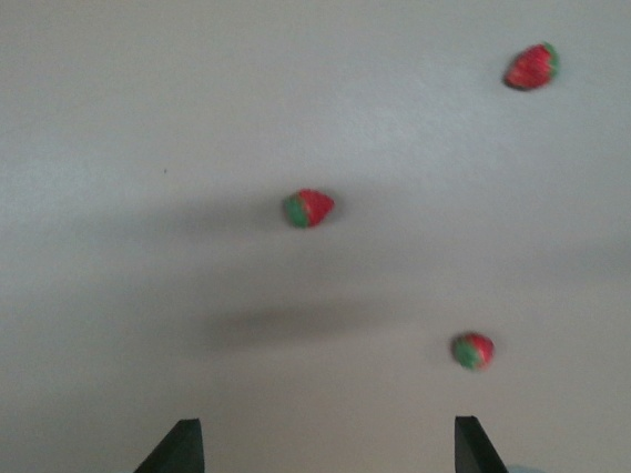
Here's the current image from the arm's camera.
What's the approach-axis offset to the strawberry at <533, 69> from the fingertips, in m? Looks like 0.190 metres.
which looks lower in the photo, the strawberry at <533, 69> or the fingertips In the photo, the fingertips appear lower than the strawberry at <533, 69>.
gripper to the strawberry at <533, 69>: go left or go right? I'd say right.
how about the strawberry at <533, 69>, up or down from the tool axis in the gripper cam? Up, as the camera sees it.
